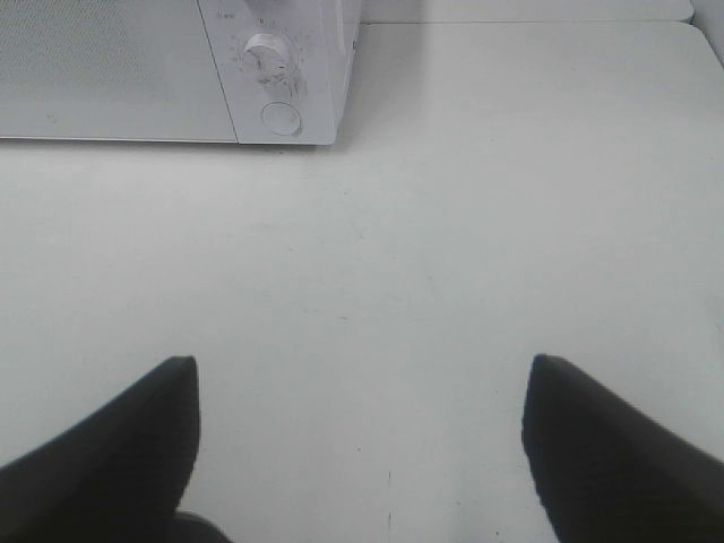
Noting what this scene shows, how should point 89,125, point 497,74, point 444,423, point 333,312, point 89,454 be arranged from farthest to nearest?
point 497,74 → point 89,125 → point 333,312 → point 444,423 → point 89,454

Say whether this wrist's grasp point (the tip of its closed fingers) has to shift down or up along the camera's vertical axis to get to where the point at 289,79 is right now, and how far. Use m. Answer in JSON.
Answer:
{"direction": "up", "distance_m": 0.174}

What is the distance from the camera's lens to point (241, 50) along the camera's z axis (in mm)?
456

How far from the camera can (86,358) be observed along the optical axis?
41.7cm

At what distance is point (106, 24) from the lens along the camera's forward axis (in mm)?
450

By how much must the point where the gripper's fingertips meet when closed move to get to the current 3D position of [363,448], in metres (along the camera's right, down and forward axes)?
(0.001, 0.096, 0.243)

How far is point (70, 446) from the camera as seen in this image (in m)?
0.081

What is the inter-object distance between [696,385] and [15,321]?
495 millimetres

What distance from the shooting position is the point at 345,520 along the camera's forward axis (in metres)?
0.337

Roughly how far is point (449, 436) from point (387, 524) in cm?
6.6

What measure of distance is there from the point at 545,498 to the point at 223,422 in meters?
0.305

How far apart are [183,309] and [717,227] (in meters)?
0.433

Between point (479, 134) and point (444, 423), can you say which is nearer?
point (444, 423)

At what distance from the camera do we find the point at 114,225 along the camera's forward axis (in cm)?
50.0

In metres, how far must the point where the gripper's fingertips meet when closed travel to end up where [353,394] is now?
0.275

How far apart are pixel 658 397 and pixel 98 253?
0.440 m

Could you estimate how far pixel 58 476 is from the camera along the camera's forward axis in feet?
0.240

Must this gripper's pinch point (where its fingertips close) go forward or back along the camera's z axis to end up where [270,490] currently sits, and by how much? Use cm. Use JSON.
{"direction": "forward", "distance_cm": 23.0}

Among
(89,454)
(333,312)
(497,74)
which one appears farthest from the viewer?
(497,74)

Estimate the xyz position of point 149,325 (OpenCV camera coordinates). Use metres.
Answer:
(-0.161, 0.057, 0.432)

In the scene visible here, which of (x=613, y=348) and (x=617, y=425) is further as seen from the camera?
(x=613, y=348)

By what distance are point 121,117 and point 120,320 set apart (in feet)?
0.657

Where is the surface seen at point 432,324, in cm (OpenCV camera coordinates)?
(5.2, 5.5, 41.8)

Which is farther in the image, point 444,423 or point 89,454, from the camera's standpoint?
point 444,423

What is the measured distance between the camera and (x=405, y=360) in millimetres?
400

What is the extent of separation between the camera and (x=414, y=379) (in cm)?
39.0

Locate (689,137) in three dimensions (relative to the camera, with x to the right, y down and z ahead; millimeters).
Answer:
(307, -106, 535)
